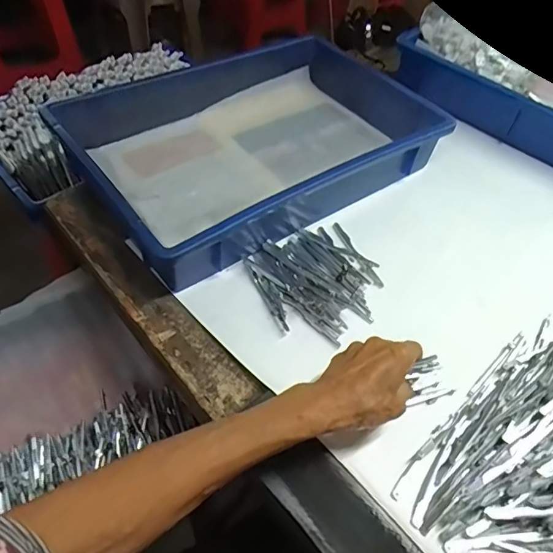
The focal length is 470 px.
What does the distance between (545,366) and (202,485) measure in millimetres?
341

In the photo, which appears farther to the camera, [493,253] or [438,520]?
[493,253]

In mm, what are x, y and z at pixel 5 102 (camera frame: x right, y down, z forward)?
(-396, -255, 694)

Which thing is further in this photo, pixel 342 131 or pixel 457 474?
pixel 342 131

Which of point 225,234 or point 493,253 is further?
point 493,253

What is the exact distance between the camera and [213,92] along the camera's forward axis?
0.692 metres

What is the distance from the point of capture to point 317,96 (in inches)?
29.82

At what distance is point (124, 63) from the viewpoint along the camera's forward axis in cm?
79.6

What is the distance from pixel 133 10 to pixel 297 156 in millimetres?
1427

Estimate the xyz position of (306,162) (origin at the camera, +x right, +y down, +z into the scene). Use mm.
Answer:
(40, -154, 643)

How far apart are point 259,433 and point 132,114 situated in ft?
1.555

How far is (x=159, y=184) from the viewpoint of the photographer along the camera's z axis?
0.574 metres

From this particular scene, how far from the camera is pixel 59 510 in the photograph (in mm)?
258

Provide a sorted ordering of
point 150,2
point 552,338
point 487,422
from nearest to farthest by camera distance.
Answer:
point 487,422 < point 552,338 < point 150,2

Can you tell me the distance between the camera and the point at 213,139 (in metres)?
0.625

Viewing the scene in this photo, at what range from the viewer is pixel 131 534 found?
0.269 m

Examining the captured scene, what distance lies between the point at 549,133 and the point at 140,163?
56.6 centimetres

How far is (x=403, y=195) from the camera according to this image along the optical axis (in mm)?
612

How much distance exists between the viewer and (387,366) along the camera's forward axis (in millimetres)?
361

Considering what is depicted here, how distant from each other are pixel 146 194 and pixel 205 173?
0.079 meters

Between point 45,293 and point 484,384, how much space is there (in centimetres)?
50.0

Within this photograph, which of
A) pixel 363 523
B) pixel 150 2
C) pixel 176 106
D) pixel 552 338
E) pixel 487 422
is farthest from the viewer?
pixel 150 2

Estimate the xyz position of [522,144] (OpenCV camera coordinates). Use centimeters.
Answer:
(36.4, -19.6, 70.2)
